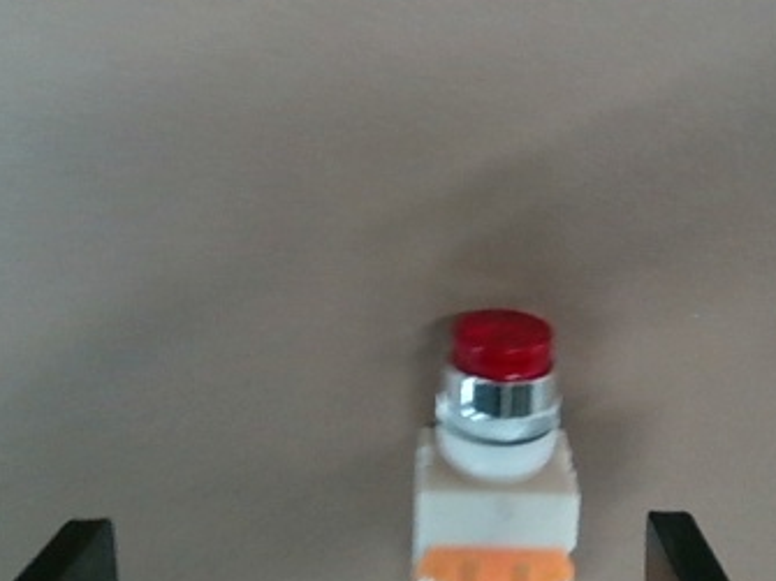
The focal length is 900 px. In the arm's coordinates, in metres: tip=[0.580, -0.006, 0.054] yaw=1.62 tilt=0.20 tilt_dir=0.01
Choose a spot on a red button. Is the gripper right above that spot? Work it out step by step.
Red button: pixel (506, 348)
Spot straight below the gripper: (402, 376)
Offset right in the image ≈ 0.024 m
Offset up in the image ≈ 0.018 m
Image right, in the arm's axes = (cos(yaw), sin(yaw)) = (cos(1.62), sin(1.62)) = (-0.049, 0.999)
Image up, in the arm's axes = (-sin(yaw), cos(yaw)) = (-0.999, -0.049)
Move = offset right × image right + offset up × image up = 0.024 × (-0.049, 0.999) + 0.018 × (-0.999, -0.049) = (-0.019, 0.023) m
Target = tip + move = (0.580, -0.006) + (-0.019, 0.023) = (0.561, 0.017) m
Length of the move = √((-0.019)² + 0.023²) = 0.030 m
Lined up (within 0.02 m)? 0.030 ≥ 0.02, so no
